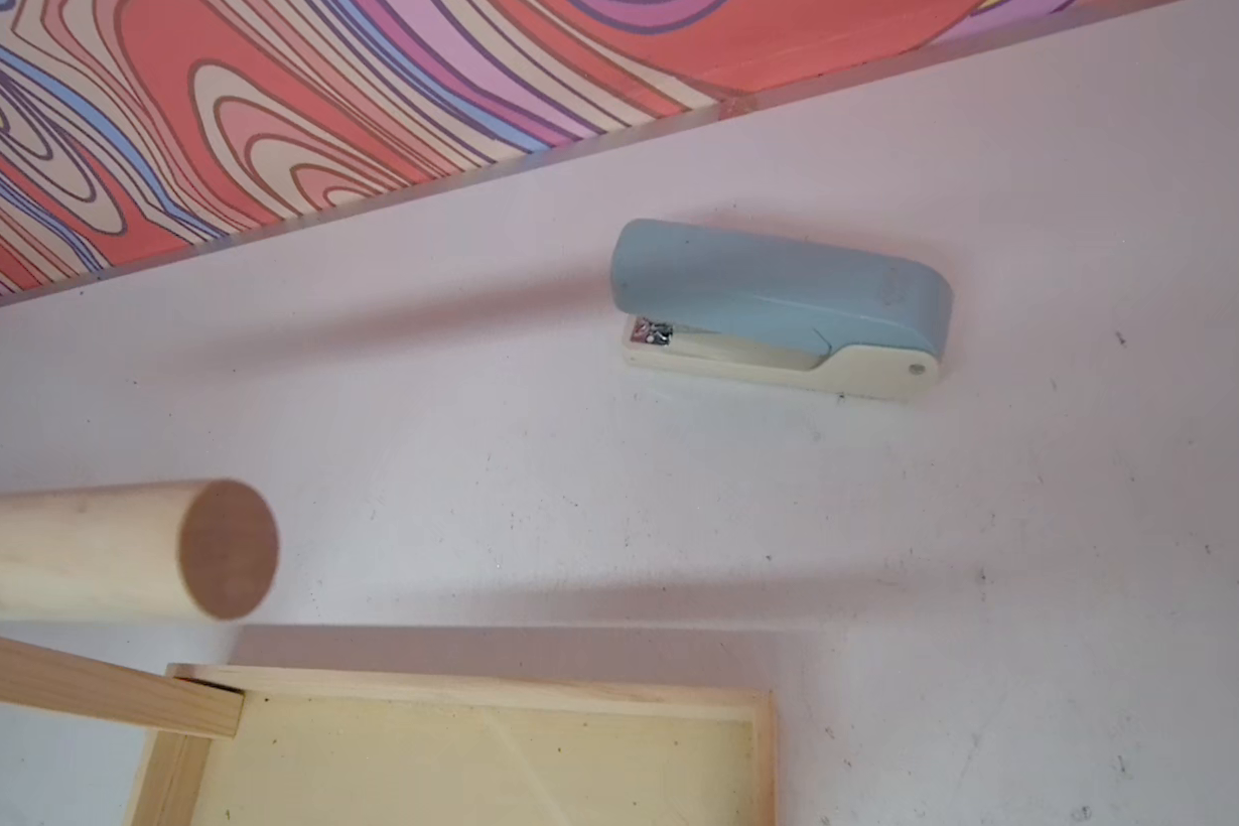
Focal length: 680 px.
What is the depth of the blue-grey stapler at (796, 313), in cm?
29.1
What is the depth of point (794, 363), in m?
0.32
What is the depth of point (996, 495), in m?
0.28
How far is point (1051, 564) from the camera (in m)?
0.27
